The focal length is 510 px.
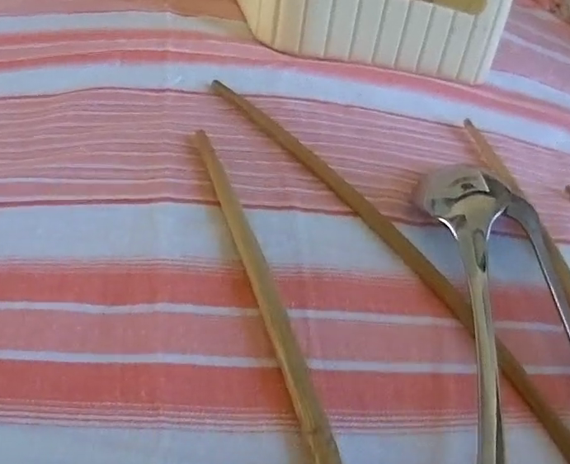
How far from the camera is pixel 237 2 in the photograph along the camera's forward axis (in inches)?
13.52

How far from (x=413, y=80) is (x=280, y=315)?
0.200 meters

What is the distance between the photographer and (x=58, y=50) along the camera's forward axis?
9.91 inches

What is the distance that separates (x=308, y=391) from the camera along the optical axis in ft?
0.424

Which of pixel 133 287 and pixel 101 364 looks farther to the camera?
pixel 133 287

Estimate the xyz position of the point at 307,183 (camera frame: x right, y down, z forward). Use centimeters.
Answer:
(0.9, -1.8, 19.5)

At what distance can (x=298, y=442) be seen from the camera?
118 millimetres

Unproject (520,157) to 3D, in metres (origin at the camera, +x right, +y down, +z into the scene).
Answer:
(0.131, -0.046, 0.258)

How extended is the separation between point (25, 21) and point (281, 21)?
16.0 cm

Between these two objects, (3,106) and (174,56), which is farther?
(174,56)

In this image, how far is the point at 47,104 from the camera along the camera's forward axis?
0.686 feet

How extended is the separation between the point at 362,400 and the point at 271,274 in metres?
0.048

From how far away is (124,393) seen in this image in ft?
0.385

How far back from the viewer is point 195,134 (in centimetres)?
20.6

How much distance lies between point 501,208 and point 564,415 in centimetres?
8.0

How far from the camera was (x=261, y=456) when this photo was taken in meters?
0.113

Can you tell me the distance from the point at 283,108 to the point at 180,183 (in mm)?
77

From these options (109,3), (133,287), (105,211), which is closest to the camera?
(133,287)

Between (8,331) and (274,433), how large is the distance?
3.05 inches

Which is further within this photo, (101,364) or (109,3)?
(109,3)

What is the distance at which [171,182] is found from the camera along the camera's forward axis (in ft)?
0.589

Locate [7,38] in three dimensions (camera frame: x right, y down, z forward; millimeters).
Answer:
(-155, -126, 260)

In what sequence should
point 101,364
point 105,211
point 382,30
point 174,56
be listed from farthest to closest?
point 382,30 → point 174,56 → point 105,211 → point 101,364
